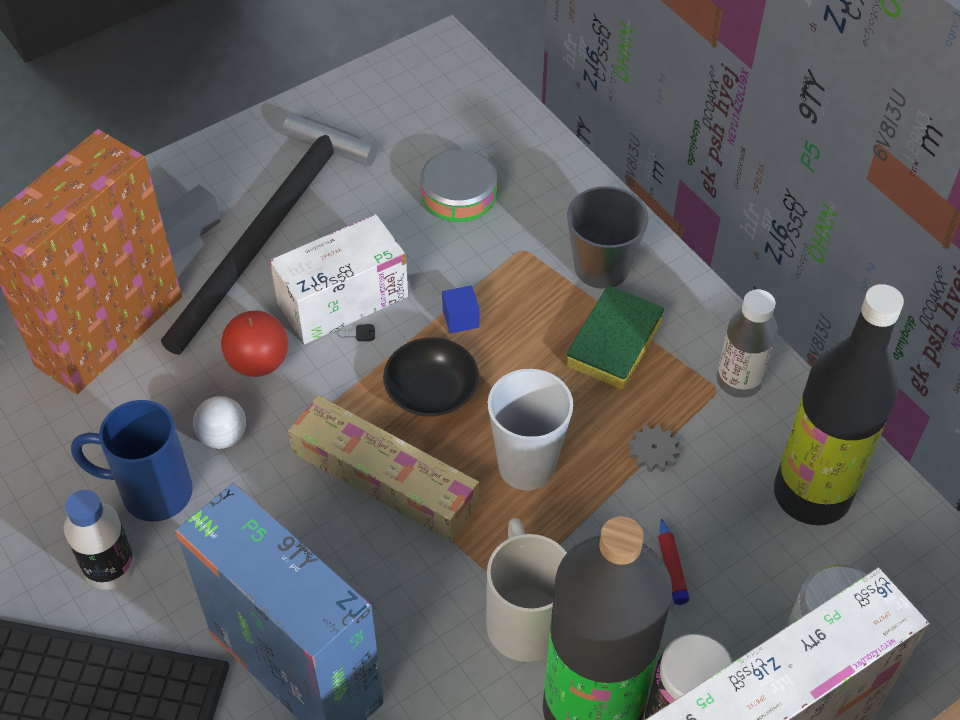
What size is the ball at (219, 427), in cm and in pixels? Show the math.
True size: about 5.0 cm
Endpoints: (219, 396), (219, 448)
Apparent size = 448 - 396 = 52 px
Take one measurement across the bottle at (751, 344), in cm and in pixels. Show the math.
True size: about 4.6 cm
Endpoints: (725, 337), (771, 349)
Apparent size = sqrt((771 - 725)^2 + (349 - 337)^2) = 48 px
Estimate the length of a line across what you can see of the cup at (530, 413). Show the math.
True size: about 12.0 cm
Endpoints: (530, 369), (530, 489)
Apparent size = 489 - 369 = 120 px
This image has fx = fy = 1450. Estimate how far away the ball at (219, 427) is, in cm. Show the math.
Depth = focal length * true size / apparent size = 1450 * 5.0 / 52 = 139.4 cm
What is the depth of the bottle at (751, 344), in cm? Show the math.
Depth = focal length * true size / apparent size = 1450 * 4.6 / 48 = 139.0 cm
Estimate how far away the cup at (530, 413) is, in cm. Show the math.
Depth = focal length * true size / apparent size = 1450 * 12.0 / 120 = 145.0 cm
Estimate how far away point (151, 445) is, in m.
1.390
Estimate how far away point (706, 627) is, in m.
1.318
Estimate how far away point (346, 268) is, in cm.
147.0
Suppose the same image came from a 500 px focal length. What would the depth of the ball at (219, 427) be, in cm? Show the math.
Depth = focal length * true size / apparent size = 500 * 5.0 / 52 = 48.1 cm
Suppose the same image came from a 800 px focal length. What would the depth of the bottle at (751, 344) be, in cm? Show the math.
Depth = focal length * true size / apparent size = 800 * 4.6 / 48 = 76.7 cm
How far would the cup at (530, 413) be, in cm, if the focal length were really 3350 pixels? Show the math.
Depth = focal length * true size / apparent size = 3350 * 12.0 / 120 = 335.0 cm
